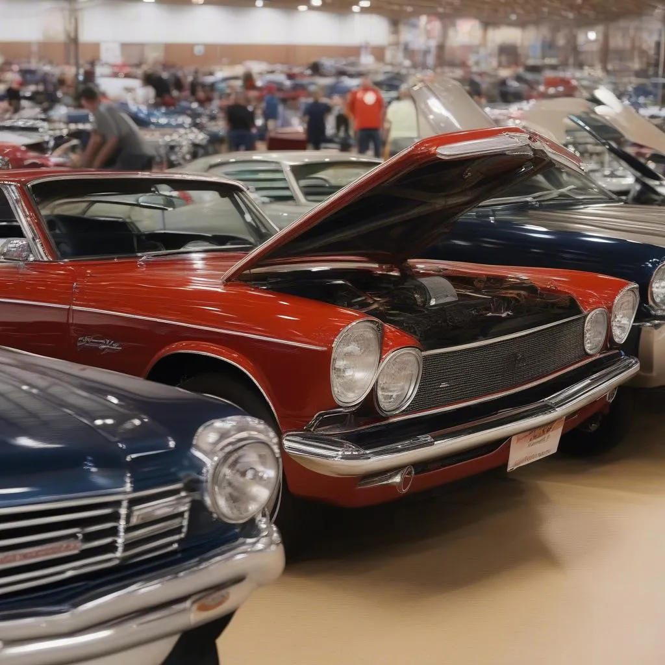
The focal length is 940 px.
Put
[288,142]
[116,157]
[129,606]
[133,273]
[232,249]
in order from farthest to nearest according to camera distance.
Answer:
[288,142], [116,157], [232,249], [133,273], [129,606]

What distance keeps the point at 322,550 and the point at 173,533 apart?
4.75 ft

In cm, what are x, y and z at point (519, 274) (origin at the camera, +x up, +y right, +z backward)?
(25, 81, -406)

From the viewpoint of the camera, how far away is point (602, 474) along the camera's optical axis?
4.20 m

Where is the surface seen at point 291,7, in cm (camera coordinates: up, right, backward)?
(456, -58, -1323)

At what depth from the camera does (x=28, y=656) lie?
1647 mm

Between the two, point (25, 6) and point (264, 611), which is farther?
point (25, 6)

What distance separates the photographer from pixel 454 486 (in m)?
3.21

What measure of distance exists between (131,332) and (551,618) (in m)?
1.65

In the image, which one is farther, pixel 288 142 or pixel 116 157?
pixel 288 142

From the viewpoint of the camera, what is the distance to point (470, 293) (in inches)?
143

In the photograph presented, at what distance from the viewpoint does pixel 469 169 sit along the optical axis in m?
3.41

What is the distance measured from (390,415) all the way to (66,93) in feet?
34.2

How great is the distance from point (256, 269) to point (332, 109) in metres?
10.9

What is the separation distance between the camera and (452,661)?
8.67 ft

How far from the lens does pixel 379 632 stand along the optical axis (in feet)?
9.19

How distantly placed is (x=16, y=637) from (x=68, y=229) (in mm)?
2380

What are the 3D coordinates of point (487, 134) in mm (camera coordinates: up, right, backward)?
(666, 520, -3168)

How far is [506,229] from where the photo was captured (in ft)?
16.3

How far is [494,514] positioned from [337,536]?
666mm

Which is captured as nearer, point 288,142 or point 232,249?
point 232,249

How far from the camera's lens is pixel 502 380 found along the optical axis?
3.29 meters

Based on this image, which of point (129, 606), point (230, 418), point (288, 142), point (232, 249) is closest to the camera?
point (129, 606)
